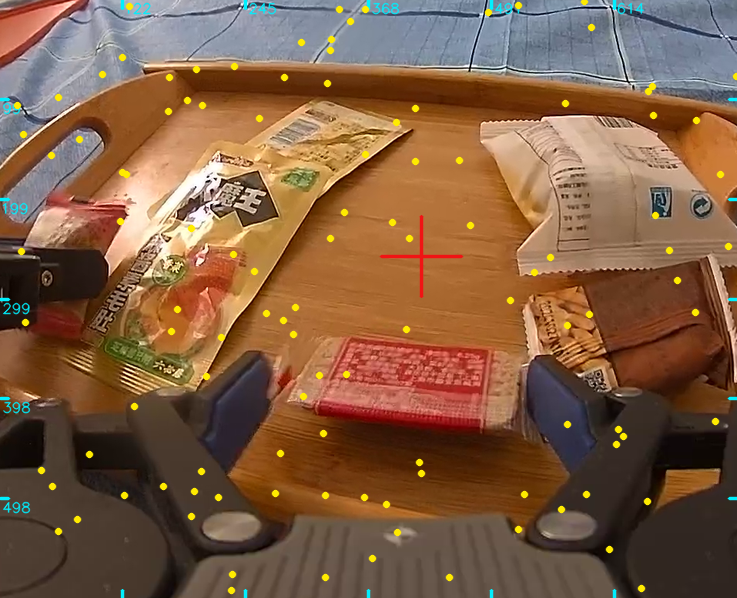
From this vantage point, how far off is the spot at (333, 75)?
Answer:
about 12.3 inches
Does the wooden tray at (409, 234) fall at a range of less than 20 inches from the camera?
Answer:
yes
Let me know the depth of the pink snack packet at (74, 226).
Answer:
about 8.5 inches
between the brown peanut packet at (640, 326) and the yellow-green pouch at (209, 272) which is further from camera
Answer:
the yellow-green pouch
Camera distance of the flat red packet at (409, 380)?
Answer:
about 6.1 inches
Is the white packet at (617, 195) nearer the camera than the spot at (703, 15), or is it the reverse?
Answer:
the white packet at (617, 195)
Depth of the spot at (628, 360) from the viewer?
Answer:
about 6.4 inches
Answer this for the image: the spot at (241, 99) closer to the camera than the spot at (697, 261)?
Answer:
no
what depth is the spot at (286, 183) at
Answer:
about 9.6 inches
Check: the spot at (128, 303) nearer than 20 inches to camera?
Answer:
yes
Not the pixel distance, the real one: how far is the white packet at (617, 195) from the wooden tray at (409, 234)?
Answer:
about 3.3 inches
